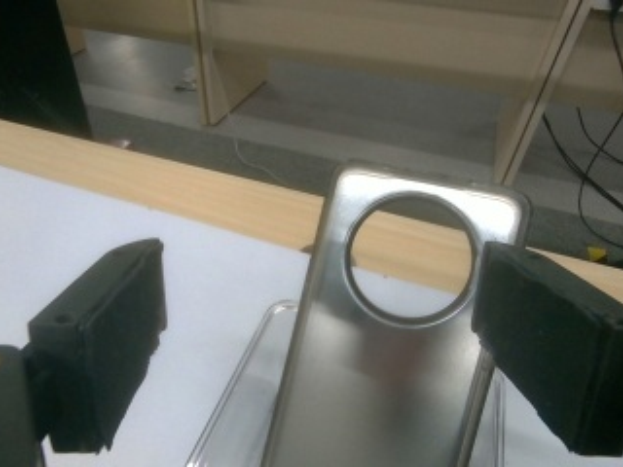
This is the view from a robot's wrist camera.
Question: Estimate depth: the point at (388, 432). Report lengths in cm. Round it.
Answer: 18 centimetres.

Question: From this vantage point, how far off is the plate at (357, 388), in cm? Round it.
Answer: 18 centimetres.

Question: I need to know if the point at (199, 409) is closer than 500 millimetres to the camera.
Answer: Yes.

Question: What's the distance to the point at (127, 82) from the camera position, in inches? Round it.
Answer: 85 inches.

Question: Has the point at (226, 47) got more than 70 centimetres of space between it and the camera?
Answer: Yes.

